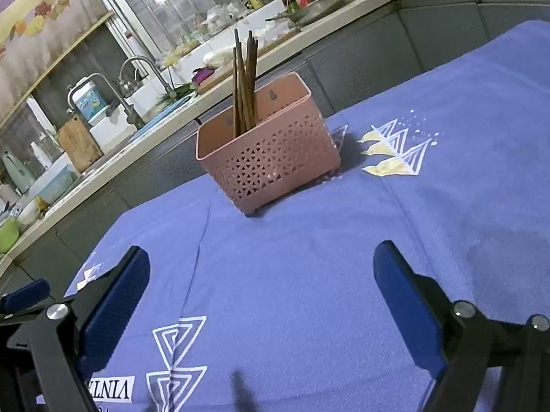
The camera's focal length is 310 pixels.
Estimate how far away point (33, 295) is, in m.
0.191
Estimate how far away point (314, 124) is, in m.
0.357
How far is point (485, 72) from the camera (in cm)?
35.0
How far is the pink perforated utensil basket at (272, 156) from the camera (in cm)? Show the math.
Physical size ≈ 15.5 cm
Edges: (209, 174), (321, 116)
Apparent size = √((321 − 209)² + (174 − 116)²) = 126 px
Depth = focal length × physical size / apparent size = 310 × 15.5 / 126 = 38.1 cm
